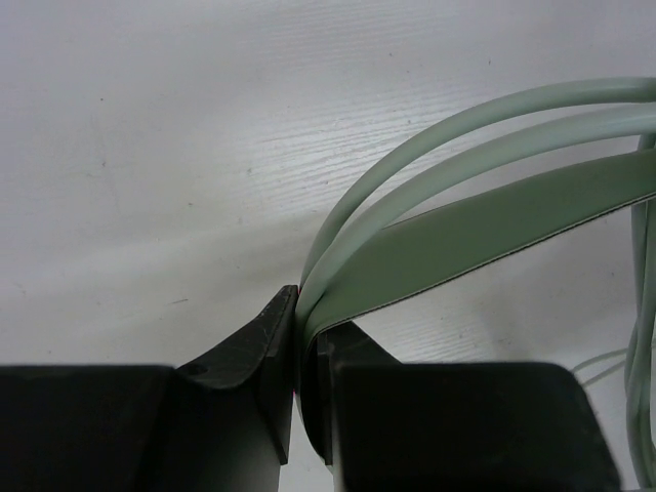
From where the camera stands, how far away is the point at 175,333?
0.886 ft

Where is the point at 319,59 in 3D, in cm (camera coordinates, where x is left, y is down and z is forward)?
(0.8, -13.0, 27.0)

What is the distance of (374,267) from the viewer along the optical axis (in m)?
0.11

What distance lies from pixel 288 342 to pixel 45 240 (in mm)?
236

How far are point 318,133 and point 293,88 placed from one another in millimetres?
34

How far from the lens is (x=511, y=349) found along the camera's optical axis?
31.2 cm

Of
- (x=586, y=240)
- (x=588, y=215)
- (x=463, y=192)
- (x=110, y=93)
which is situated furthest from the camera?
(x=586, y=240)

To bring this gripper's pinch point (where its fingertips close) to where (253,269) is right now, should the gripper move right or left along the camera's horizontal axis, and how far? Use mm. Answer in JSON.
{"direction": "left", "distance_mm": 47}

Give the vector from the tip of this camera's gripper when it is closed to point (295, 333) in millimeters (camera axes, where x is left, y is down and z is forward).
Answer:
(4, 7, -37)

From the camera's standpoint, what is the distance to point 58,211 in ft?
0.83

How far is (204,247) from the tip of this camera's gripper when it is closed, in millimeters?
144

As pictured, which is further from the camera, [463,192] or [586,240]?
[586,240]

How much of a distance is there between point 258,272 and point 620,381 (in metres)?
0.31

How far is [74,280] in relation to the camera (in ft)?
0.84

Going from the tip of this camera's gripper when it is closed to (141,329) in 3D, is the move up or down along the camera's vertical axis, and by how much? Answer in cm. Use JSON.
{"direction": "down", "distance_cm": 3.6}

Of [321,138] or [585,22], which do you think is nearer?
[321,138]

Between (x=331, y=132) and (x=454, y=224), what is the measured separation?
188 millimetres

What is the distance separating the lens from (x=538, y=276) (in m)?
0.31

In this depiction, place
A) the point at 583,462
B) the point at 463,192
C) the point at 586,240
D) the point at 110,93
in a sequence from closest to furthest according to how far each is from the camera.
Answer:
the point at 583,462 → the point at 110,93 → the point at 463,192 → the point at 586,240

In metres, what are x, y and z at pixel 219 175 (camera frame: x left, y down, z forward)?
(0.074, -0.051, 0.266)

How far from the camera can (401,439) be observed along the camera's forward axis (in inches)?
1.19

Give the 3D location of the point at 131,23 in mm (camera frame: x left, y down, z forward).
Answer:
(125, -144, 250)

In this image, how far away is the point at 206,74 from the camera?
0.26 m

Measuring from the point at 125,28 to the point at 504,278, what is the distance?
0.31 meters

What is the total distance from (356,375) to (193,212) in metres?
0.25

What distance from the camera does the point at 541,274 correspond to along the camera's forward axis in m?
0.31
